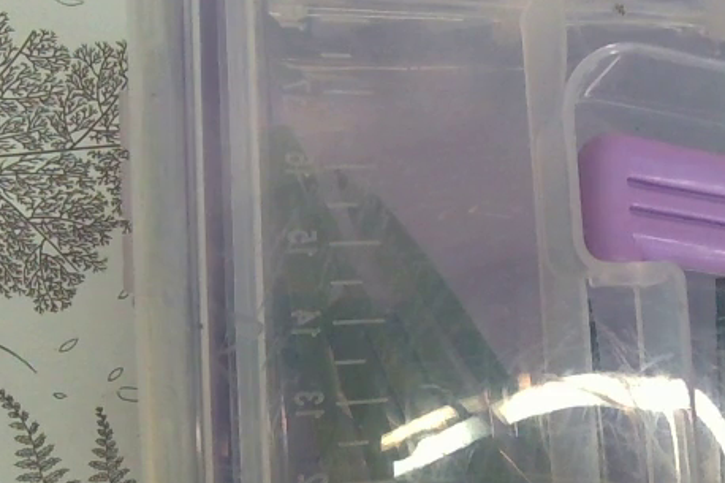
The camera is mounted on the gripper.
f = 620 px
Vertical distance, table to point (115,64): 0 millimetres
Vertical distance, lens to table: 199 millimetres
